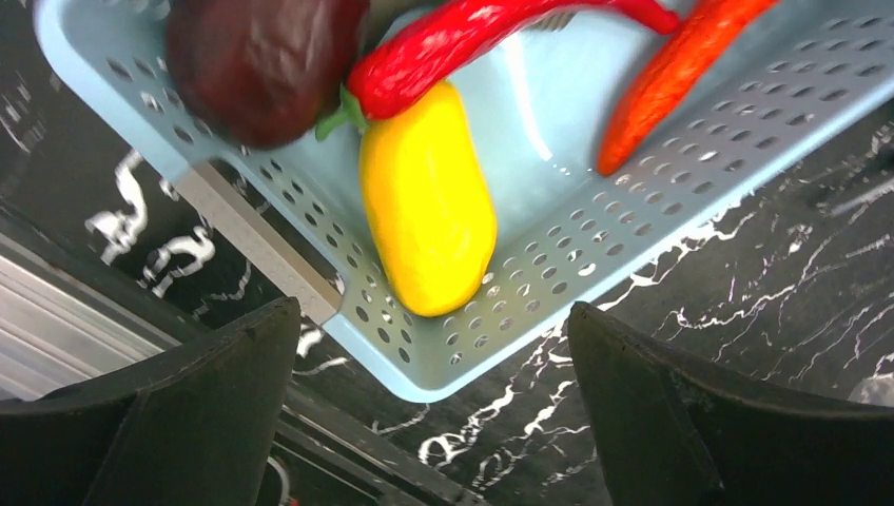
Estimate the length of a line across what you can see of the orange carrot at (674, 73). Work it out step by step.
Physical size ≈ 2.3 cm
Edges: (655, 55), (690, 88)
Size in pixels = √((690 − 655)² + (88 − 55)²) = 48 px
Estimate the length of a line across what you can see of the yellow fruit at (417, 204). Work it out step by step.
Physical size ≈ 5.8 cm
Edges: (369, 219), (485, 185)
Size in pixels = √((485 − 369)² + (219 − 185)²) = 121 px
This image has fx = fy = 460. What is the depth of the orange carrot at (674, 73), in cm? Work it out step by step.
Distance = focal length × physical size ÷ size in pixels = 460 × 2.3 ÷ 48 = 22.0 cm
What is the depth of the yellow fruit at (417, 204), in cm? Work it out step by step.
Distance = focal length × physical size ÷ size in pixels = 460 × 5.8 ÷ 121 = 22.0 cm
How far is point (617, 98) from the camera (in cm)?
23.9
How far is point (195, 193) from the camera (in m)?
0.172
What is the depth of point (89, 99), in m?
0.156
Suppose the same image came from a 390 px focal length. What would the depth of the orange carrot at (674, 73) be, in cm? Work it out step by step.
Distance = focal length × physical size ÷ size in pixels = 390 × 2.3 ÷ 48 = 18.7 cm
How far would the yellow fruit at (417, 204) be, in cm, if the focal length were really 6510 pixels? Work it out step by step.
Distance = focal length × physical size ÷ size in pixels = 6510 × 5.8 ÷ 121 = 312.0 cm
